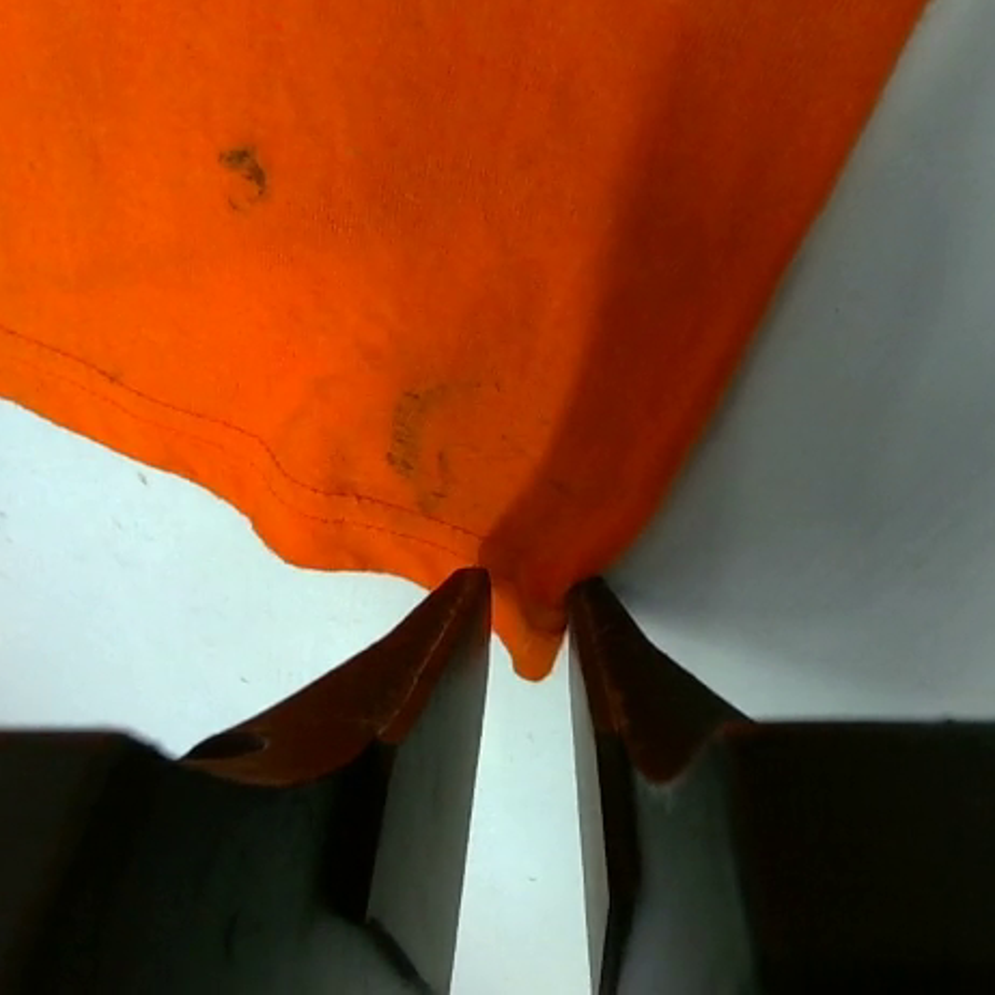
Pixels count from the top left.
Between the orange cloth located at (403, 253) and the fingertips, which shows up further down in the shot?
the fingertips
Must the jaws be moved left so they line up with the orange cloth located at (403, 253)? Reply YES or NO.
YES
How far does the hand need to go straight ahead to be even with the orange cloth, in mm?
15
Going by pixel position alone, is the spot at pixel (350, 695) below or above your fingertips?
below
